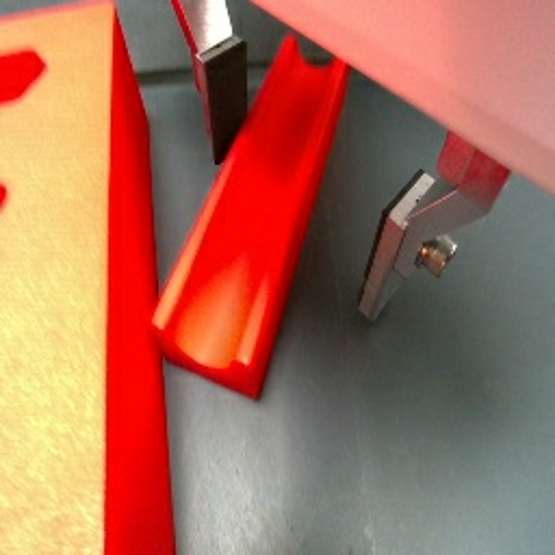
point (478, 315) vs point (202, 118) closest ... point (478, 315)
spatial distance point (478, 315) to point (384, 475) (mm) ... 65
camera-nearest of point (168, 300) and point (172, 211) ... point (168, 300)
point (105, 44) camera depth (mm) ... 146
